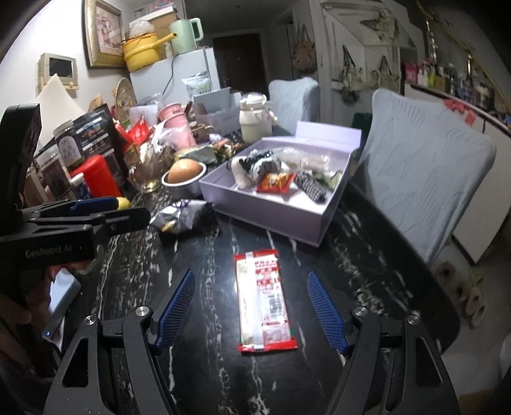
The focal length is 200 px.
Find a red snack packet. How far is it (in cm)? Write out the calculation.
Position in the image: (272, 183)
Edges: (259, 183), (292, 183)
Size in pixels = 292 - 259 = 33 px
Physical size ~ 6.2 cm
Depth = focal length * physical size / size in pixels = 200 * 6.2 / 33 = 37.6 cm
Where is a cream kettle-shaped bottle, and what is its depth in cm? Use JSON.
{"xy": [258, 120], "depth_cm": 53.1}
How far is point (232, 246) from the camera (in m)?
0.29
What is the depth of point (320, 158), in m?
0.33
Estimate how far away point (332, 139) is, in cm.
55.6
